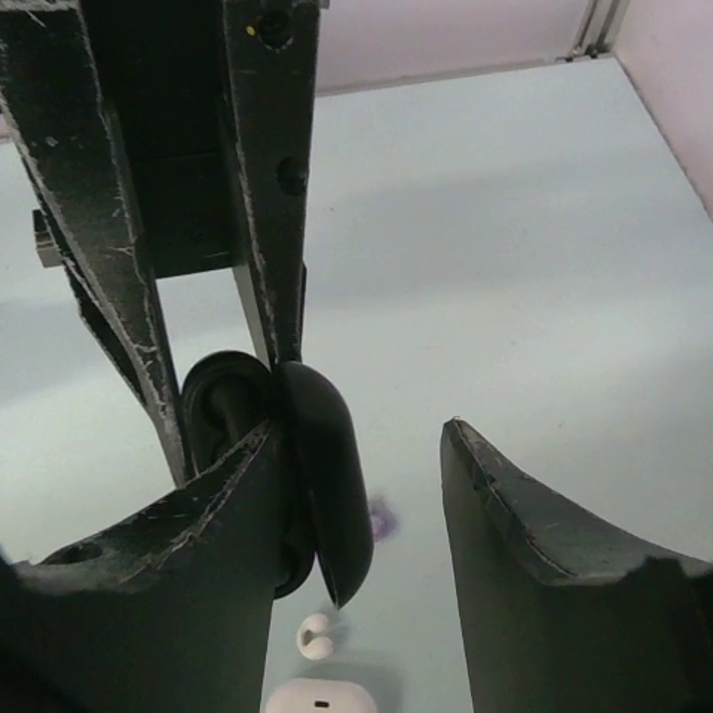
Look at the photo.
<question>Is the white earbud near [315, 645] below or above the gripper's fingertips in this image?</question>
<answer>Below</answer>
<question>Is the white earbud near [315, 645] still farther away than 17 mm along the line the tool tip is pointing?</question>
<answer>Yes</answer>
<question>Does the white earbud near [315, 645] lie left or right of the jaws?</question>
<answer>Left</answer>
